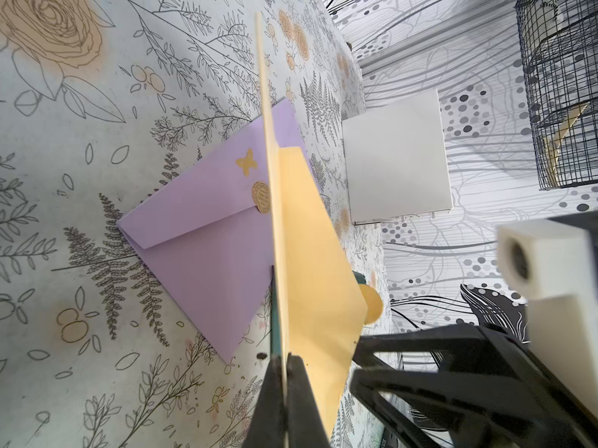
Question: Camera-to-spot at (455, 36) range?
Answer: Somewhere near 61.5 cm.

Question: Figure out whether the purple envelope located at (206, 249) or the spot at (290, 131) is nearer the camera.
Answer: the purple envelope located at (206, 249)

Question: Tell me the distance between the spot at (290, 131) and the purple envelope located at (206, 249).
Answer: About 16.9 cm.

